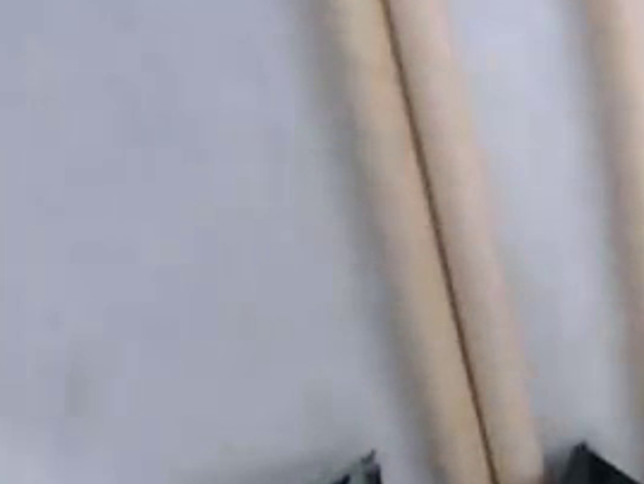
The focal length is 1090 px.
(1) Not the pixel distance, the real one: how far is the spot at 420,415 from the spot at 130,89? Roughly is fine.
Solution: About 2 in
(2) Can you tell how far the spot at 89,461 is from the camera? Roughly is fine.
Solution: About 6 in
(3) What's the depth of the spot at 420,415 in this frame? Roughly is fine.
Solution: About 5 in
(4) Looking at this photo, what's the depth of the spot at 118,255? Roughly is fine.
Solution: About 5 in
(5) distance from the spot at 118,255 to the spot at 89,461? Roughly is fine.
Solution: About 1 in
